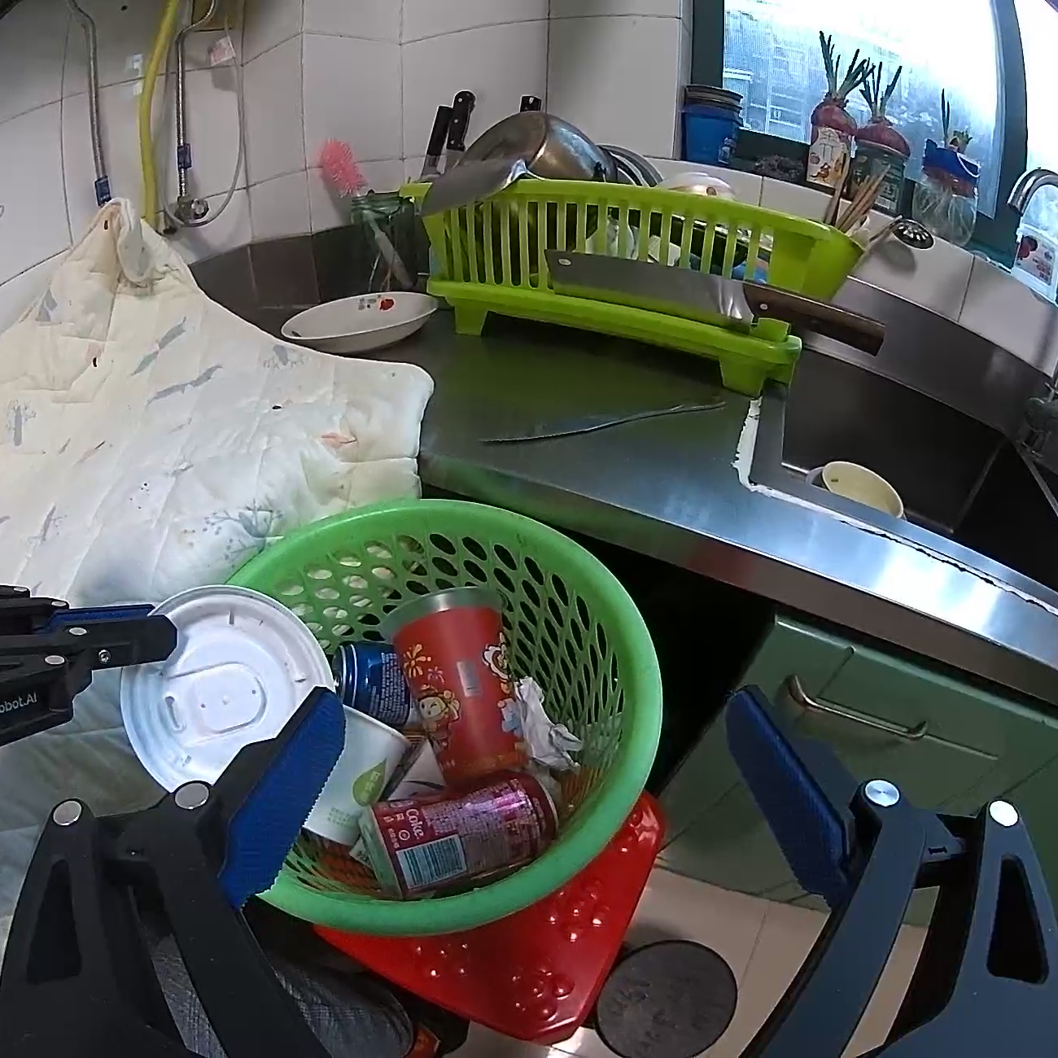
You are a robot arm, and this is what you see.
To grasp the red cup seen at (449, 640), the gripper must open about 6.2 cm.
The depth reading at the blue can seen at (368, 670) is 33.4 cm.
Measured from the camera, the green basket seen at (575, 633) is 31.6 cm away.
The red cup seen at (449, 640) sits 30.3 cm from the camera.
